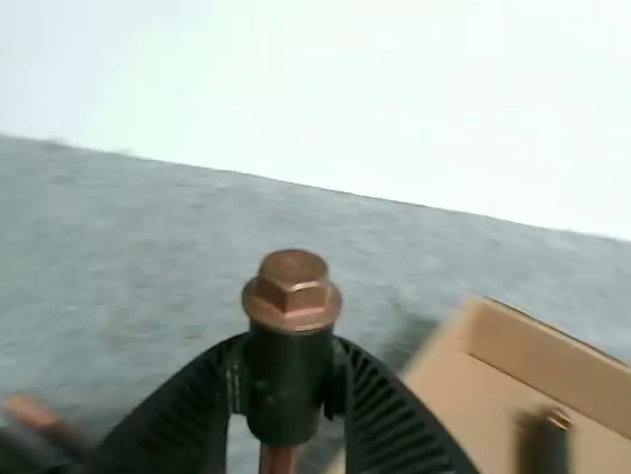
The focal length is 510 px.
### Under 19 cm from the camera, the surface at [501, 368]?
No.

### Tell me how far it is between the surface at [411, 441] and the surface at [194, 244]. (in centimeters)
Around 29.5 cm.

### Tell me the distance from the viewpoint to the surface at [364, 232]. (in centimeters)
Around 40.9 cm.

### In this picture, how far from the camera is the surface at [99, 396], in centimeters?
Around 24.6 cm.

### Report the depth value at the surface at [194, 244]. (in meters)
Around 0.364 m.

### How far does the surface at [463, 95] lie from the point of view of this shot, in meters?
Around 0.418 m.

